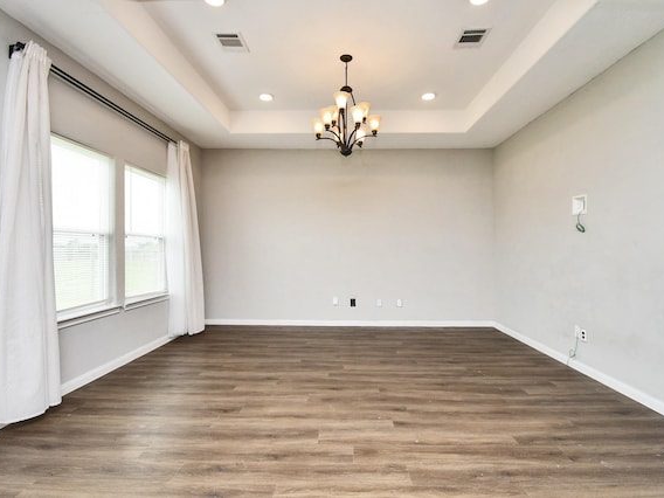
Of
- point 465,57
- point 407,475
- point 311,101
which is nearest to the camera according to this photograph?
point 407,475

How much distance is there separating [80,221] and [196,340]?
2057 mm

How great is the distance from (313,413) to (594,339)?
2.75 m

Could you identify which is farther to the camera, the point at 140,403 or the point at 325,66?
the point at 325,66

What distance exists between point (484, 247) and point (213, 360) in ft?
13.9

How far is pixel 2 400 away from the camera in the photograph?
221cm

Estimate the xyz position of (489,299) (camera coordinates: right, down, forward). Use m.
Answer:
(2.53, 0.82, 5.07)

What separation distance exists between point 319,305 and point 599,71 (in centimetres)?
438

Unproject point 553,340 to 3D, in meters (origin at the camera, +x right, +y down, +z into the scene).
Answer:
(2.55, 1.06, 3.61)

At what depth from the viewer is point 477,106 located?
4.04 meters

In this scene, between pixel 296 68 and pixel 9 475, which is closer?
pixel 9 475

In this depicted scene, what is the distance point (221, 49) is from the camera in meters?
3.18

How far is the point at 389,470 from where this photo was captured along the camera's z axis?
1760 millimetres

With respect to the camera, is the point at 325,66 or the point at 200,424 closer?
the point at 200,424

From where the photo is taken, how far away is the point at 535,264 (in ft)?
13.1

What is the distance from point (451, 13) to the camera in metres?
2.62

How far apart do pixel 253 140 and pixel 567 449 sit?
16.0ft

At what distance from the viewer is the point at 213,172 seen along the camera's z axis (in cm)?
534

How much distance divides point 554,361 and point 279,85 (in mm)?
4444

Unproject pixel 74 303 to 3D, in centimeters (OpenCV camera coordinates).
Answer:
(-234, 50, 301)

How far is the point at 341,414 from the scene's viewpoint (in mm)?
2378

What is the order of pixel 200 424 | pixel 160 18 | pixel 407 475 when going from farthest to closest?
pixel 160 18 → pixel 200 424 → pixel 407 475

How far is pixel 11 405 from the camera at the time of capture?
7.33 ft
